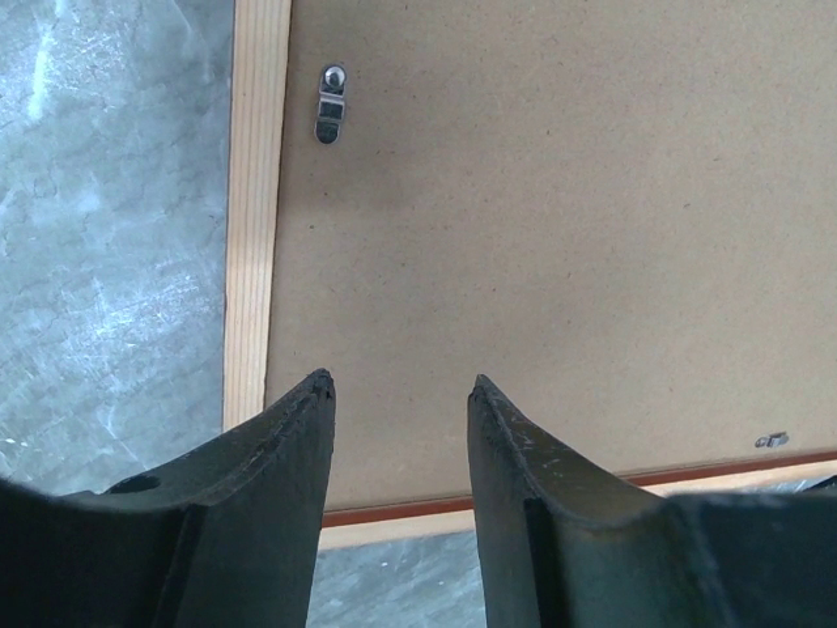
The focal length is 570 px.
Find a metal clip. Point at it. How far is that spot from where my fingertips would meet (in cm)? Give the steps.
Where the fingertips would meet: at (401, 384), depth ≈ 14.9 cm
Metal clip: at (331, 84), depth ≈ 17.3 cm
Forward = object depth − fingertip depth = 17.3 − 14.9 = 2.4 cm
Right of the fingertips ≈ -2.3 cm
Down from the fingertips ≈ -8.9 cm
Straight-line distance = √(forward² + right² + down²) = √(2.4² + (-2.3)² + (-8.9)²) = 9.5 cm
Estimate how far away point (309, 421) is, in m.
0.109
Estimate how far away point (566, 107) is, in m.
0.204
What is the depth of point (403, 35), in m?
0.176
